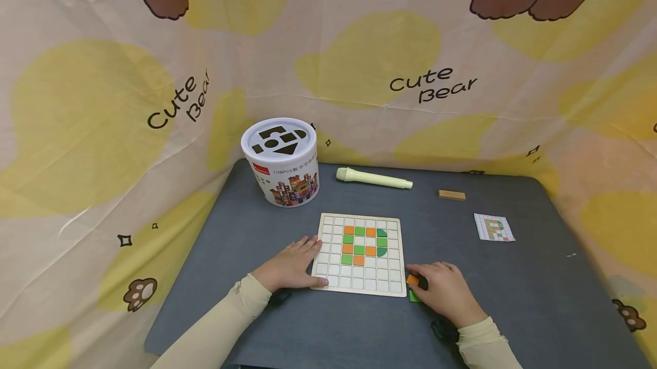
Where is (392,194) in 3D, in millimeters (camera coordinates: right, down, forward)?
(186, 36, 747)

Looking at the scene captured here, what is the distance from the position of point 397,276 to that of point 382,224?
0.154 metres

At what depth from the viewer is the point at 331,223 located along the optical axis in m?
0.679

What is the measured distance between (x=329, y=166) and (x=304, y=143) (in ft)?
0.751

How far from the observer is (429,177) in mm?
791

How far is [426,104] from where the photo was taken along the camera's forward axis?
1.916ft

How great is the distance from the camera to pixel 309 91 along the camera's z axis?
1.985ft

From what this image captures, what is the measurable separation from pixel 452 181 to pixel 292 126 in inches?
21.24

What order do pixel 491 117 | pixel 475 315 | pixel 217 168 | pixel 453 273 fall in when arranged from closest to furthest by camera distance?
pixel 475 315 < pixel 453 273 < pixel 491 117 < pixel 217 168

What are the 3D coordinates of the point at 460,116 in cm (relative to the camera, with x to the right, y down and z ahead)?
(31.7, -18.6, 60.1)

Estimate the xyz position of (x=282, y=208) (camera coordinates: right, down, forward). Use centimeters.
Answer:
(-14.6, 7.9, 70.8)

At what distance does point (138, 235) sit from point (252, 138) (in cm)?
32.8

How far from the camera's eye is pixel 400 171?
31.07 inches

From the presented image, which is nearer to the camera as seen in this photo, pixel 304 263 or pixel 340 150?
pixel 304 263

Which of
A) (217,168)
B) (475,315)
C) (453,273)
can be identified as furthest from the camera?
(217,168)

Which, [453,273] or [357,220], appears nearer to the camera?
[453,273]

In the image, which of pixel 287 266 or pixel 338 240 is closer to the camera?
pixel 287 266

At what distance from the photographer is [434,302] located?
483mm

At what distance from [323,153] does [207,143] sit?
0.320 metres

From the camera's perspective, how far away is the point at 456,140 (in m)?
0.657

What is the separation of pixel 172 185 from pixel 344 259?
441 mm

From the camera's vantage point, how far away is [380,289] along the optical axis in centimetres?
56.5

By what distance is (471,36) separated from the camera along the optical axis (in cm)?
46.1
